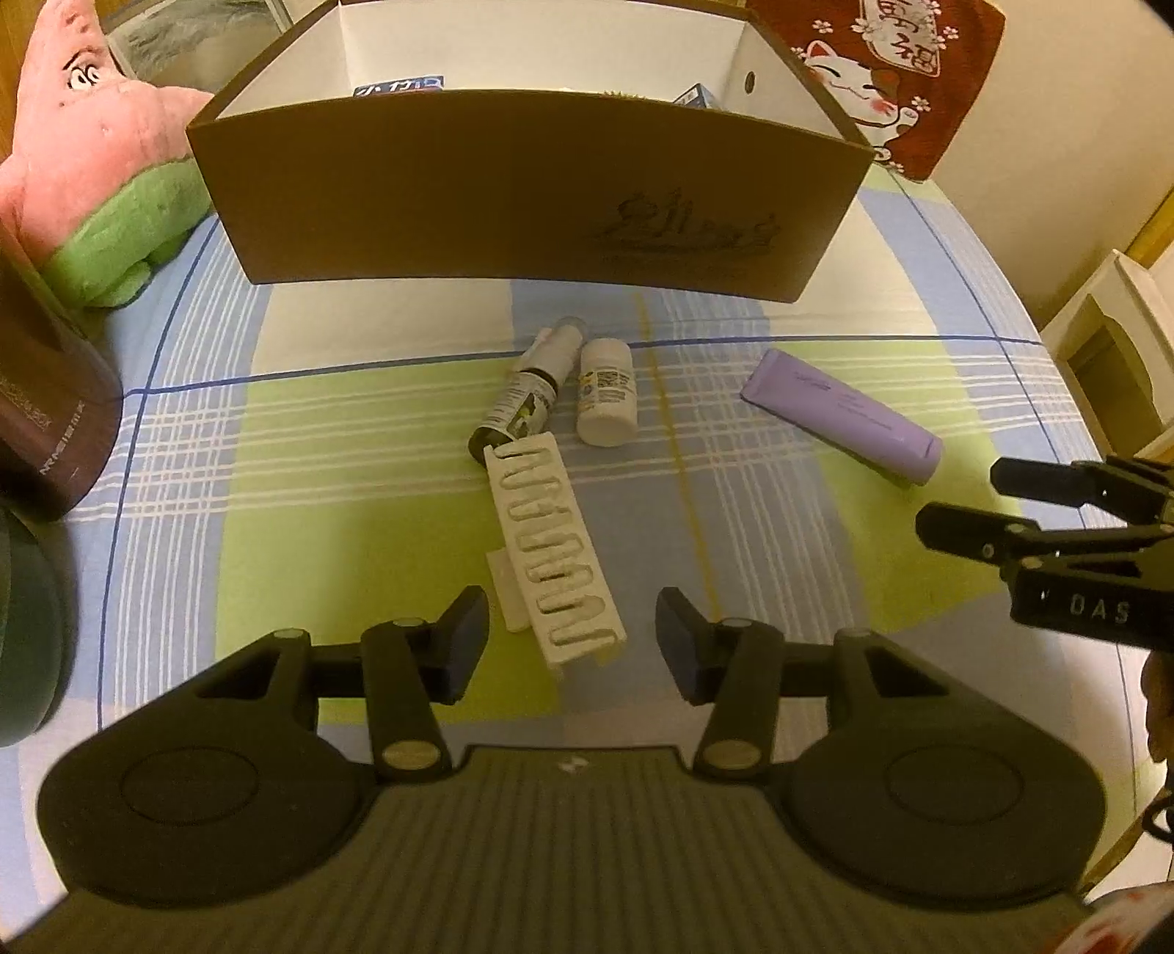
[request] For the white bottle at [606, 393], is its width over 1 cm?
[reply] yes
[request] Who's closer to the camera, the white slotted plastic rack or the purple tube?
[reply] the white slotted plastic rack
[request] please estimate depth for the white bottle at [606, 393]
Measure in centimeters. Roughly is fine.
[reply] about 24 cm
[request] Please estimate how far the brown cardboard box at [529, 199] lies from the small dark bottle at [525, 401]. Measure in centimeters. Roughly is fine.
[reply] about 10 cm
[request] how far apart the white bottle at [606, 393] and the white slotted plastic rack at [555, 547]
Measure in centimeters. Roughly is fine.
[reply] about 8 cm
